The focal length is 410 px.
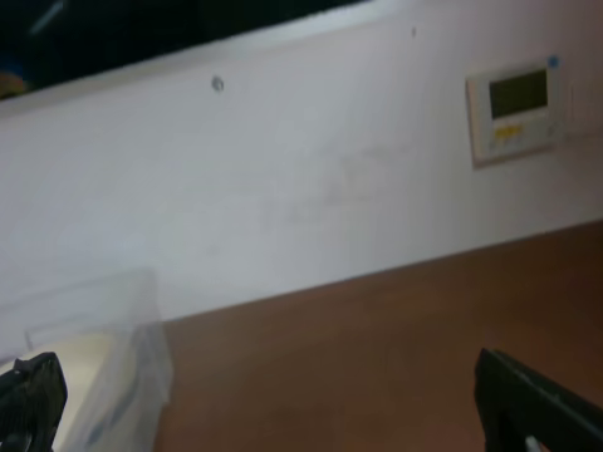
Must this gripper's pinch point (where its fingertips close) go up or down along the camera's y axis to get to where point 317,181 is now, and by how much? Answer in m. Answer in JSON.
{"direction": "up", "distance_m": 0.102}

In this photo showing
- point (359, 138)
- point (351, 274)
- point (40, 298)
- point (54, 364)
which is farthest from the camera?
point (351, 274)

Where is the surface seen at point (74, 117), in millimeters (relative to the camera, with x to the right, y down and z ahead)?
(-324, -156, 550)

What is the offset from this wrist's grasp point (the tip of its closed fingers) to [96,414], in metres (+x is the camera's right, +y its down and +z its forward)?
(-0.126, 0.091, 0.162)

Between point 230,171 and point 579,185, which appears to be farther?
point 579,185

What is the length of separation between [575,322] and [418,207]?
10.05 inches

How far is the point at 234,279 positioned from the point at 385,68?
38.7cm

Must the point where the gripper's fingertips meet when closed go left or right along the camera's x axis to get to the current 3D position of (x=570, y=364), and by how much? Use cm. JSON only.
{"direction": "right", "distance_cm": 26.0}

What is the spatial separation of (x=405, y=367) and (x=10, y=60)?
64.1cm

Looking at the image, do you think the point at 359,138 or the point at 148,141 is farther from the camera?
the point at 359,138

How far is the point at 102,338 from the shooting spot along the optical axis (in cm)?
45.1

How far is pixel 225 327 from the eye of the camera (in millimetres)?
598

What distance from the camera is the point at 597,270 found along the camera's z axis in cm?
55.1

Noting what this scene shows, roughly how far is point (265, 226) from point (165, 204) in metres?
0.157

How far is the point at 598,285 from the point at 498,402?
53.2 centimetres

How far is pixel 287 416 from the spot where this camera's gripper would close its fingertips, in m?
0.347

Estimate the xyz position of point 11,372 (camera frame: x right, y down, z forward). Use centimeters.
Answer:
(-5.7, 2.9, 7.4)

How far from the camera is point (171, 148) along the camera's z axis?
58.0 centimetres

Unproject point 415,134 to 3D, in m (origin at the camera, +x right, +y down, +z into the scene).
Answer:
(0.165, -0.135, 0.620)

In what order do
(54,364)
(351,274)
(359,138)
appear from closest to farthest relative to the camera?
(54,364), (359,138), (351,274)

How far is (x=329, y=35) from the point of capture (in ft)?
1.858

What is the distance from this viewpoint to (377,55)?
58.1cm

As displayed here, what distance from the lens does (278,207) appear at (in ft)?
2.050

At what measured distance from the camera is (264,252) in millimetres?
642

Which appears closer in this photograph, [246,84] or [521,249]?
[246,84]

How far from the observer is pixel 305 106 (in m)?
0.588

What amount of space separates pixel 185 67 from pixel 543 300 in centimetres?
54.6
